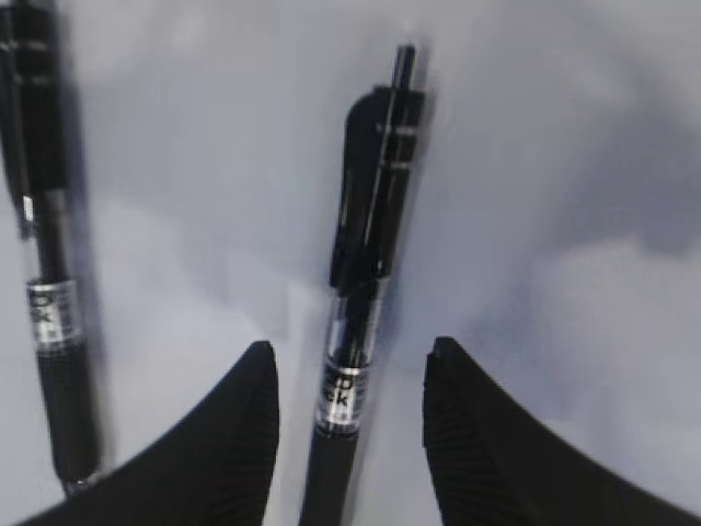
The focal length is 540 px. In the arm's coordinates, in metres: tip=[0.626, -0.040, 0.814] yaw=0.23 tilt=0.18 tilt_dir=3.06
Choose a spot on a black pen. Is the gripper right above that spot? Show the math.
Black pen: pixel (368, 284)
Spot straight below the gripper: (351, 339)
Error right in the picture ≈ 0.004 m
Error up in the picture ≈ 0.013 m
Picture right, in the arm's axes = (cos(yaw), sin(yaw)) = (cos(0.23), sin(0.23)) = (0.974, 0.228)
Picture up, in the arm's axes = (-sin(yaw), cos(yaw)) = (-0.228, 0.974)
Move = error right · picture right + error up · picture up = 0.004 · (0.974, 0.228) + 0.013 · (-0.228, 0.974) = (0.001, 0.014) m
New position = tip + move = (0.626, -0.040) + (0.001, 0.014) = (0.627, -0.026) m
Length of the move = √(0.001² + 0.014²) = 0.014 m
Lined up (within 0.02 m)? 0.014 < 0.02, so yes
